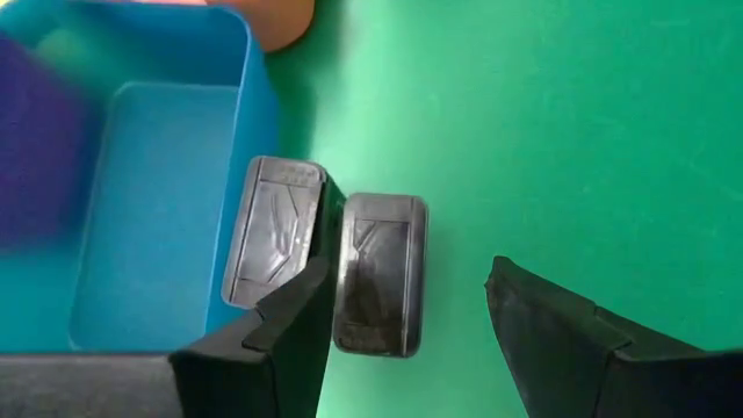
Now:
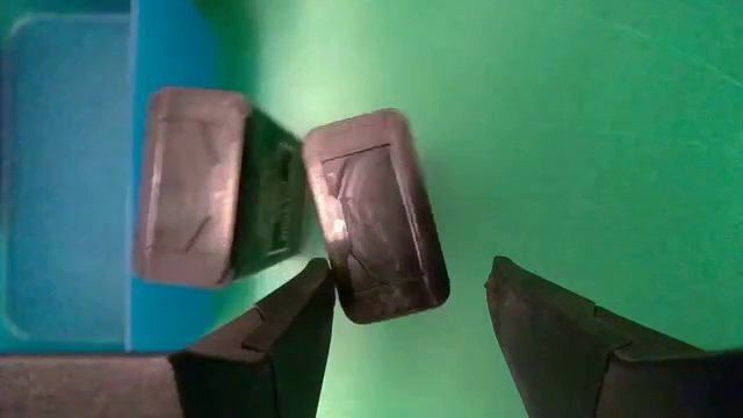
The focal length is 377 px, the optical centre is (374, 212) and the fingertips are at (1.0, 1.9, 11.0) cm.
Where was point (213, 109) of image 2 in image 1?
[299, 175]
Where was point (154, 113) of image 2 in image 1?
[254, 173]
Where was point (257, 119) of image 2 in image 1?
[328, 184]
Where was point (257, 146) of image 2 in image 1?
[325, 204]
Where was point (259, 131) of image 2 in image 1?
[327, 193]
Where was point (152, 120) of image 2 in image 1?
[251, 178]
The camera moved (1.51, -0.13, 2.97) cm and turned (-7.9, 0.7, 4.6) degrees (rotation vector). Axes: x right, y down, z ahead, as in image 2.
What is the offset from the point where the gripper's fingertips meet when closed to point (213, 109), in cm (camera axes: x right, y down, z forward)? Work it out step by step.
Match in image 1: (299, 175)
Lens distortion: small
Without the rotation = (299, 175) rotated by (7.9, -0.7, -4.6) degrees = (288, 128)
Disparity in x = 288 − 213 = 75 px
Pixels from centre = 288 − 374 = -86 px
Depth = (focal length × move right − pixels from centre × move ahead) / disparity = (377 × 1.51 − (-86) × 2.97) / 75 = (569.27 − (-255.42)) / 75 = 824.69 / 75 = 11.0 cm
Right of the camera = (x − centre x) × depth / focal length = (213 − 374) × 11.0 / 377 = -4.7 cm
Down from the camera = (y − centre y) × depth / focal length = (109 − 212) × 11.0 / 377 = -3.0 cm
Offset = (right, down, depth) − fingertips = (-4.7, -3.0, 11.0) − (1.0, 1.9, 11.0) = (-5.7, -4.9, 0.0) cm
Between the fingers? no
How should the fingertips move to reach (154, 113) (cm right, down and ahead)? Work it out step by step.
Match in image 1: (254, 173)
Lens distortion: small
Without the rotation = (254, 173) rotated by (7.9, -0.7, -4.6) degrees = (241, 129)
Disparity in x = 241 − 154 = 87 px
Pixels from centre = 241 − 374 = -133 px
Depth = (focal length × move right − pixels from centre × move ahead) / disparity = (377 × 1.51 − (-133) × 2.97) / 87 = (569.27 − (-395.01)) / 87 = 964.28 / 87 = 11.1 cm
Right of the camera = (x − centre x) × depth / focal length = (154 − 374) × 11.1 / 377 = -6.5 cm
Down from the camera = (y − centre y) × depth / focal length = (113 − 212) × 11.1 / 377 = -2.9 cm
Offset = (right, down, depth) − fingertips = (-6.5, -2.9, 11.1) − (1.0, 1.9, 11.0) = (-7.5, -4.8, 0.1) cm
Between the fingers? no
